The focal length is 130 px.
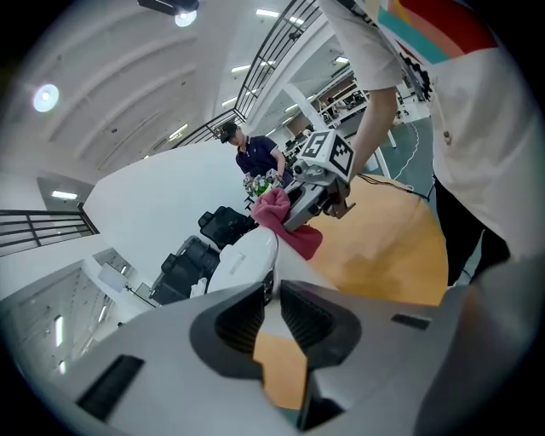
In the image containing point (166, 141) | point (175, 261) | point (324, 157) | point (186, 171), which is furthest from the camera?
point (166, 141)

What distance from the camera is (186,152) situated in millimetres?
2517

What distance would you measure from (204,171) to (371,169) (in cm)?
341.0

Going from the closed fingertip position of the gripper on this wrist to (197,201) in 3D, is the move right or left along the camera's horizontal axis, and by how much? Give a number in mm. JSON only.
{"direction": "left", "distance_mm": 1678}

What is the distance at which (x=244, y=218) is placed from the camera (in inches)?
118.49

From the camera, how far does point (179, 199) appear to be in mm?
2467

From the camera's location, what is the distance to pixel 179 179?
96.86 inches

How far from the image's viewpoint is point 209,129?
433.3 centimetres

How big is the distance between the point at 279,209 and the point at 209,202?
2.99m

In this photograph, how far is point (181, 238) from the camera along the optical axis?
248.5 centimetres

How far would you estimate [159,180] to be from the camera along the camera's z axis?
2245 millimetres

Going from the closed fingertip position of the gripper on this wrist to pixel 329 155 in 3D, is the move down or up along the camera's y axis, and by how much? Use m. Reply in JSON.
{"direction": "up", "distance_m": 0.151}

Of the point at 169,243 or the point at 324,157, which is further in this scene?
the point at 169,243

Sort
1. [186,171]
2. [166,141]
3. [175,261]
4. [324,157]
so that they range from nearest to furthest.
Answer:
1. [324,157]
2. [175,261]
3. [186,171]
4. [166,141]

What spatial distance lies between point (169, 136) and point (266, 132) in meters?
5.66

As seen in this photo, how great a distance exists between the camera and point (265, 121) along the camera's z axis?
17.194ft

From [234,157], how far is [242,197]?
3.527 ft

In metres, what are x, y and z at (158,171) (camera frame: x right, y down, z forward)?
(-2.516, -1.059, 2.227)

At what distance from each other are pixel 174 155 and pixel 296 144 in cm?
671.6

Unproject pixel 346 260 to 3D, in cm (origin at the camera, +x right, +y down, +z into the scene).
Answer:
(20.8, 11.6, 32.4)

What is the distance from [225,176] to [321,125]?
3168mm

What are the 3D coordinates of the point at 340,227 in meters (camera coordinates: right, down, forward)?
(0.240, 0.031, 0.422)

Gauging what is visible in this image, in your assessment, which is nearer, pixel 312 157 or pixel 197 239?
pixel 312 157

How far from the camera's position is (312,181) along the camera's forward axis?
0.693 feet

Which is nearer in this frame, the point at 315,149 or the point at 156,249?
the point at 315,149

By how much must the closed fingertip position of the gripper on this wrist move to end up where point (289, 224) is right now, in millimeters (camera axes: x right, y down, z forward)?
(21, -45, 93)

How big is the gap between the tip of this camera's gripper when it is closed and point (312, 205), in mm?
128
